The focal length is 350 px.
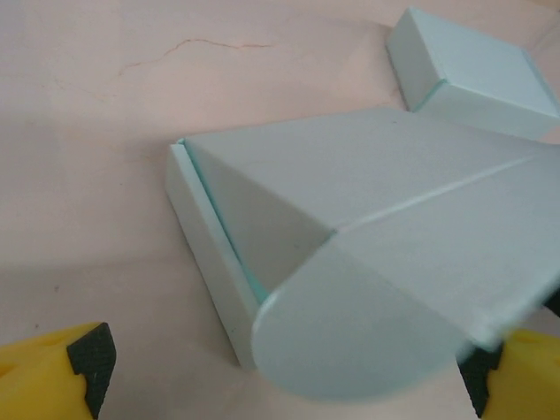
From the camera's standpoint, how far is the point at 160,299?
16.2cm

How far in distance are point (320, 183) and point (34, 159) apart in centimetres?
14.8

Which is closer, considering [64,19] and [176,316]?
[176,316]

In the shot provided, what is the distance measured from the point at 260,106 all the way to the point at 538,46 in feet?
1.697

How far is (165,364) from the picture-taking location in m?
0.150

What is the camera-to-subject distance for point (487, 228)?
9.5cm

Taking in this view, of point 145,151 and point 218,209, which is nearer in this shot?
point 218,209

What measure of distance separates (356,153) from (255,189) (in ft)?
0.159

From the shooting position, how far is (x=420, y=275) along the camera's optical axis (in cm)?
7.8

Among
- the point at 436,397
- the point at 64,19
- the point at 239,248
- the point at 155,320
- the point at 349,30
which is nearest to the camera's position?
the point at 239,248

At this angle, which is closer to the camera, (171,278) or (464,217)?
(464,217)

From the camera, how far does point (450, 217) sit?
0.099 m

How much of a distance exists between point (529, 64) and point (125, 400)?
0.450 meters

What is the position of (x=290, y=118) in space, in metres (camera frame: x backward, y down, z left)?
(-0.252, -0.066, -0.008)

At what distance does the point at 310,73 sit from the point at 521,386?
26.3cm

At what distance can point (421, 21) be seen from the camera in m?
0.315

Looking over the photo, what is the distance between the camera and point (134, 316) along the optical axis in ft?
0.507

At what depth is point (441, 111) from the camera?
0.302 m

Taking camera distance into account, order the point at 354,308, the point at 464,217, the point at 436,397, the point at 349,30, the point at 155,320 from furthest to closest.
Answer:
the point at 349,30 > the point at 436,397 > the point at 155,320 > the point at 464,217 > the point at 354,308

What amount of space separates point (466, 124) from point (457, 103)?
3.2 centimetres

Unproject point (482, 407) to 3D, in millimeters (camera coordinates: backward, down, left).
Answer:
(-84, 48, -50)

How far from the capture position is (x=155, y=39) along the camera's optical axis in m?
0.242

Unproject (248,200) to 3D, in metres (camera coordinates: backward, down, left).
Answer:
(-0.123, -0.003, 0.011)
